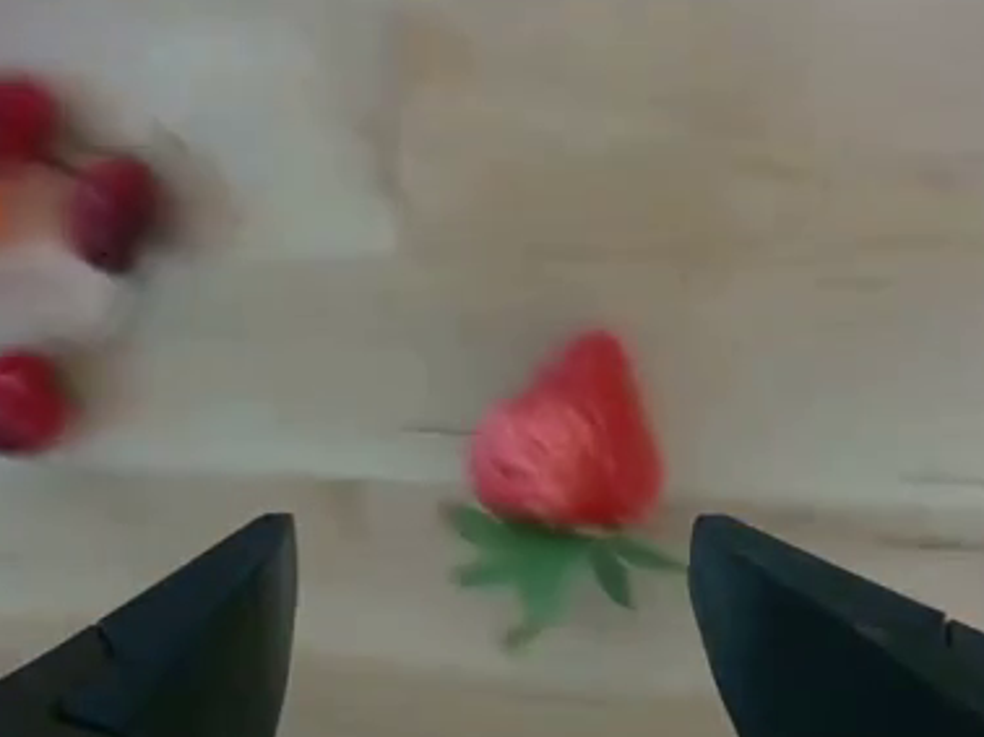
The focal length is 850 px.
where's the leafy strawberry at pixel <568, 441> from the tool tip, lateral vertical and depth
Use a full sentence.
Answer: Your fingertips get to the leafy strawberry at pixel <568, 441> if you move the hand 0.4 in right, 0.1 in up and 1.3 in forward.
